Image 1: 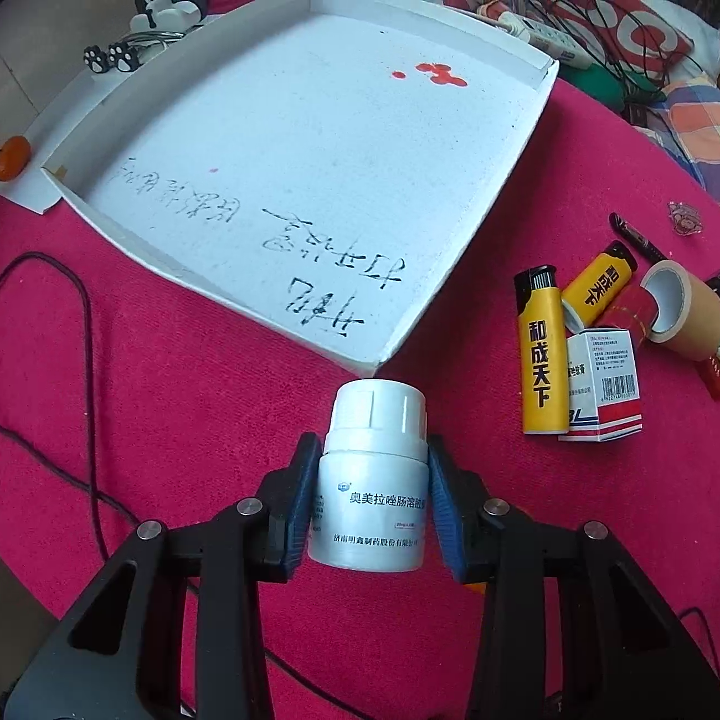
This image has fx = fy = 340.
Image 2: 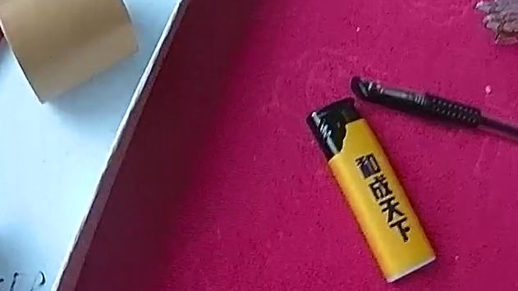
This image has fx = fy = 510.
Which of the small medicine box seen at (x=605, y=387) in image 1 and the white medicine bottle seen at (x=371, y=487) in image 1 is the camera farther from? small medicine box
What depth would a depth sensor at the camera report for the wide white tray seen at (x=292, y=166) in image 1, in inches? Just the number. 6.5
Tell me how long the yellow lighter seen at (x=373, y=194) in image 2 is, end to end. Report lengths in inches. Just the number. 3.2
